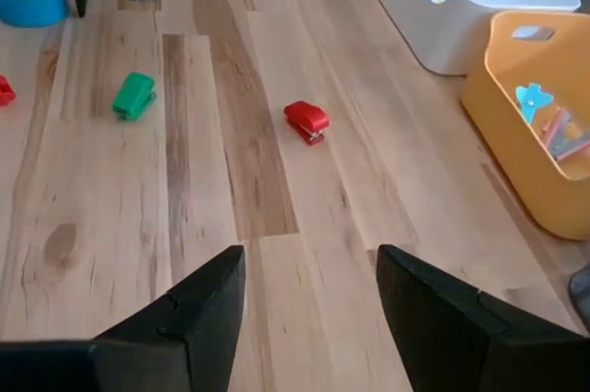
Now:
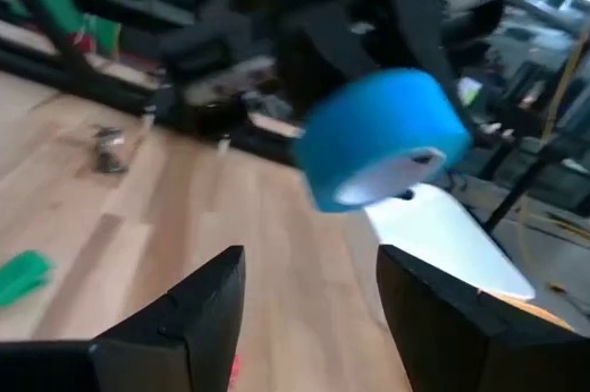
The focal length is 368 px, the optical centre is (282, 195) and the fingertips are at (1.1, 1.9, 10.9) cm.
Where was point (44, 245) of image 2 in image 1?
[136, 70]
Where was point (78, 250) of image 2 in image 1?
[162, 69]
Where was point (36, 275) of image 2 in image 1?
[149, 91]
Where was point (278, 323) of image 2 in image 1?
[344, 90]
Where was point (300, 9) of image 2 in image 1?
out of view
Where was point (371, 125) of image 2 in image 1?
out of view
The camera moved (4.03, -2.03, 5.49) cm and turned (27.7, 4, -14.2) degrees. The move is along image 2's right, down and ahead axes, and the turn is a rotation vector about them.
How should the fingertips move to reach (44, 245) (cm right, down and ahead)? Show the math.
Same point in image 1: (136, 70)
Lens distortion: small
Corrected for the turn = (136, 70) rotated by (-27.7, -4, 14.2) degrees = (128, 216)
Disparity in x = 128 - 44 = 84 px
Pixels from centre = 128 - 282 = -154 px
Depth = (focal length * move right - pixels from centre * move ahead) / disparity = (368 * 4.03 - (-154) * 5.49) / 84 = (1483.04 - (-845.46)) / 84 = 2328.5 / 84 = 27.7 cm
Right of the camera ≈ -18.2 cm
Down from the camera ≈ 3.8 cm
From the fingertips = (right, down, depth) - fingertips = (-18.2, 3.8, 27.7) - (1.1, 1.9, 10.9) = (-19.3, 1.9, 16.8) cm
If I closed now, would that point be between the fingertips? no
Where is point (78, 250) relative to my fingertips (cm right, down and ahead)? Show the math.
Same point in image 1: (162, 69)
Lens distortion: small
Corrected for the turn = (162, 69) rotated by (-27.7, -4, 14.2) degrees = (153, 222)
Disparity in x = 153 - 78 = 75 px
Pixels from centre = 153 - 282 = -129 px
Depth = (focal length * move right - pixels from centre * move ahead) / disparity = (368 * 4.03 - (-129) * 5.49) / 75 = (1483.04 - (-708.21)) / 75 = 2191.25 / 75 = 29.2 cm
Right of the camera ≈ -16.4 cm
Down from the camera ≈ 4.5 cm
From the fingertips = (right, down, depth) - fingertips = (-16.4, 4.5, 29.2) - (1.1, 1.9, 10.9) = (-17.5, 2.6, 18.3) cm
If I closed now, would that point be between the fingertips? no
